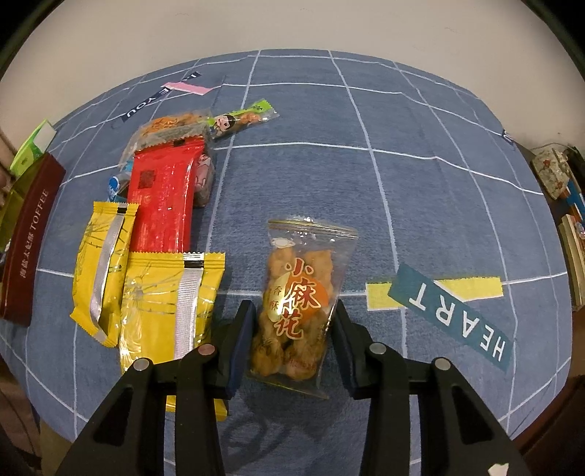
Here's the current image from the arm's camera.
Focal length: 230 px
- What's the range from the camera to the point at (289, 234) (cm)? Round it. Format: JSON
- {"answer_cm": 13}
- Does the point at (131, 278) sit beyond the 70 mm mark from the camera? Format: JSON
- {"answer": true}
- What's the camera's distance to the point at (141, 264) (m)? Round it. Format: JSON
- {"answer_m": 0.12}
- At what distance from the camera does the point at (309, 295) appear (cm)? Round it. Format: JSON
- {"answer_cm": 11}
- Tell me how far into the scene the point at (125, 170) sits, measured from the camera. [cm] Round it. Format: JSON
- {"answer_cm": 15}
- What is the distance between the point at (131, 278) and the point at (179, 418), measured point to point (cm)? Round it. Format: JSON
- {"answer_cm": 10}
